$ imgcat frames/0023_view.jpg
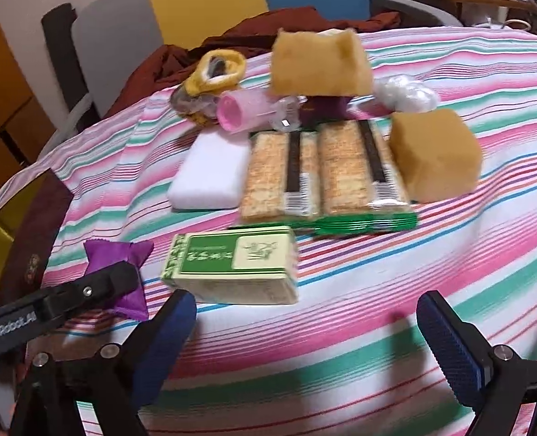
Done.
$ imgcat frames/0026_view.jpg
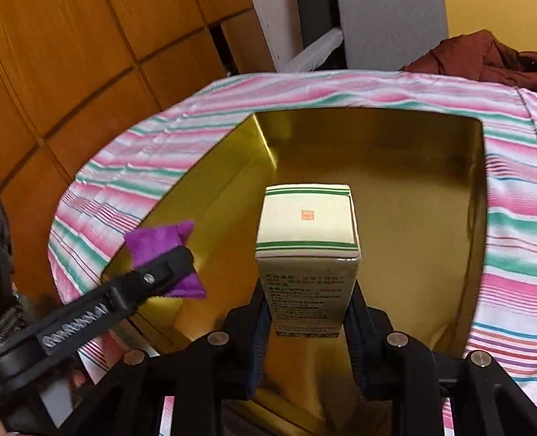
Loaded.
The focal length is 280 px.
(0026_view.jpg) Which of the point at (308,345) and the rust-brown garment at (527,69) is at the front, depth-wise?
the point at (308,345)
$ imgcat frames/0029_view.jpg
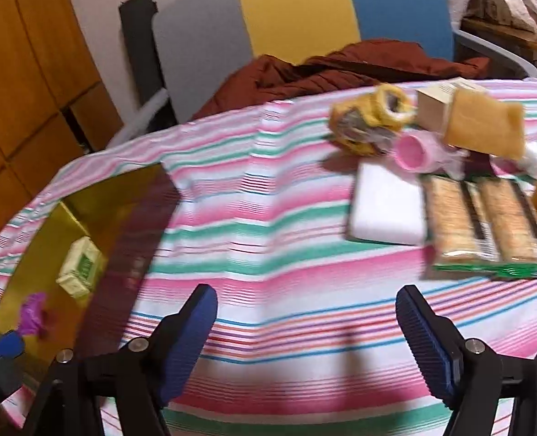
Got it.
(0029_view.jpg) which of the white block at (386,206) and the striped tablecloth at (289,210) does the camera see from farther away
the striped tablecloth
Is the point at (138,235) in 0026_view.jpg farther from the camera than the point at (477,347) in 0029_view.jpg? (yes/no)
yes
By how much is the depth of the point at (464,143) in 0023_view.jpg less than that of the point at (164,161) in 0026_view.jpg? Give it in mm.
312 millimeters
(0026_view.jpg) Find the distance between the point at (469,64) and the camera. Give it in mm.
376 millimeters
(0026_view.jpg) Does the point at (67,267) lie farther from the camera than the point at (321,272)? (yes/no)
yes
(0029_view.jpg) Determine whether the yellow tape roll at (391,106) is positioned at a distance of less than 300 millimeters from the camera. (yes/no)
yes
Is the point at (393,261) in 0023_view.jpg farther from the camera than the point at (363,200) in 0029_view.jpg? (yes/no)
no
